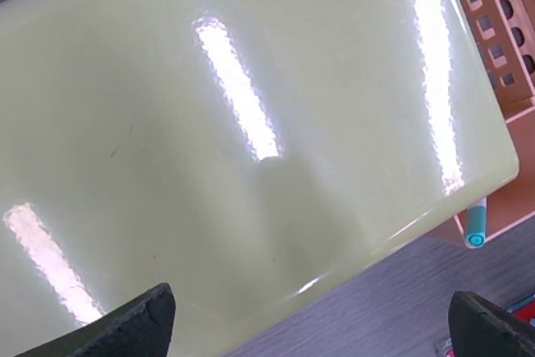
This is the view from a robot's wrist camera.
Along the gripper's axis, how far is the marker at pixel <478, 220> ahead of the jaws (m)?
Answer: It's 0.129 m.
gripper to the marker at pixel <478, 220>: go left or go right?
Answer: Right for the marker at pixel <478, 220>.
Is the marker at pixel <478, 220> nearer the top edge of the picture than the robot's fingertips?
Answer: Yes.
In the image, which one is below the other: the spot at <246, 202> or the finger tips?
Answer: The finger tips appear below the spot at <246, 202> in the image.
